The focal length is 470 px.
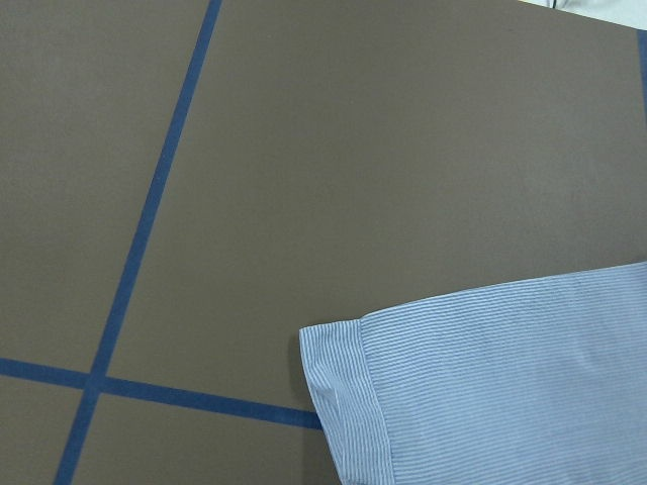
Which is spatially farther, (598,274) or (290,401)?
(598,274)

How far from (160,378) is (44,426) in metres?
0.071

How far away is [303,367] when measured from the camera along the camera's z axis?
0.303m

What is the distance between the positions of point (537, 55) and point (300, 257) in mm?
289

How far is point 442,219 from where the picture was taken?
14.16 inches

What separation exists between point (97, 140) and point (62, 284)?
109mm

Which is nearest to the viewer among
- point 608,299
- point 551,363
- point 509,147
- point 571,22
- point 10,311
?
point 10,311

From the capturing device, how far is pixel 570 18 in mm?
442

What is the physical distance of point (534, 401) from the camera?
32.2cm

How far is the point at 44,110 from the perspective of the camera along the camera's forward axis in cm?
34.9

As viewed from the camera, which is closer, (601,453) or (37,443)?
(37,443)

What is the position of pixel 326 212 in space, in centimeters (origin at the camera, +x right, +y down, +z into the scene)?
(0.1, -2.4, 35.0)

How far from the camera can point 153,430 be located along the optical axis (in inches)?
11.40

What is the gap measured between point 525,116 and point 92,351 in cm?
37.9

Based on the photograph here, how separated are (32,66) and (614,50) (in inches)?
19.79

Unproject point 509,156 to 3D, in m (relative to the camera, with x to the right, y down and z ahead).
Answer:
(0.151, -0.073, 0.385)

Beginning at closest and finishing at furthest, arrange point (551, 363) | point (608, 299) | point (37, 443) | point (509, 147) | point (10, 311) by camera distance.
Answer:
point (37, 443) → point (10, 311) → point (551, 363) → point (608, 299) → point (509, 147)

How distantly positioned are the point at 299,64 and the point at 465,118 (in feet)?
0.476

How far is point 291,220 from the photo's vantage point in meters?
0.345

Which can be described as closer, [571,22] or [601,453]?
[601,453]

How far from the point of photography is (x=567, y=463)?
1.020ft

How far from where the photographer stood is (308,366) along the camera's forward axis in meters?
0.303

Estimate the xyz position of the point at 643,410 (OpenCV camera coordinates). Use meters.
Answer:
(0.226, 0.117, 0.331)
